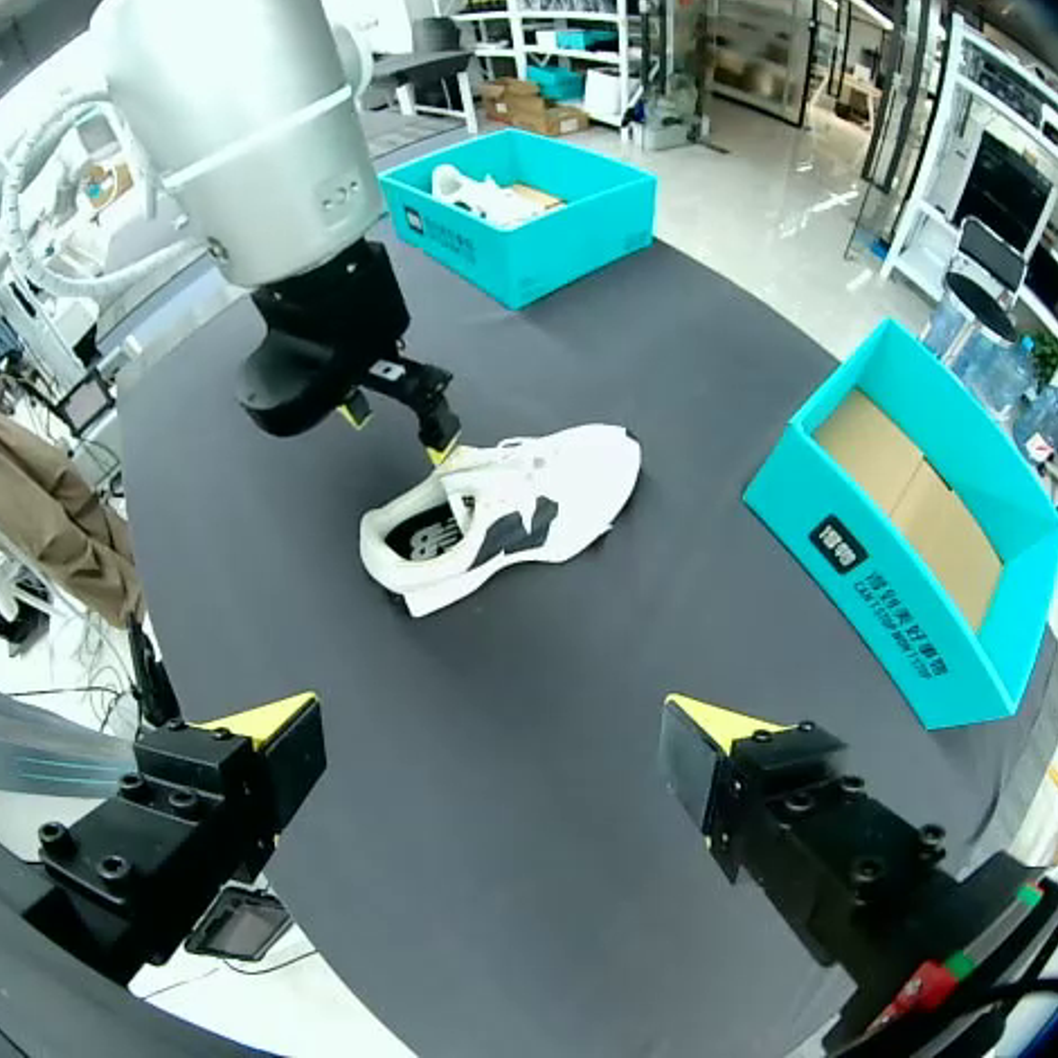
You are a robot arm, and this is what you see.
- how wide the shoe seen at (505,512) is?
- Best guess: 4.5 in.
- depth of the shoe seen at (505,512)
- 16.0 in.
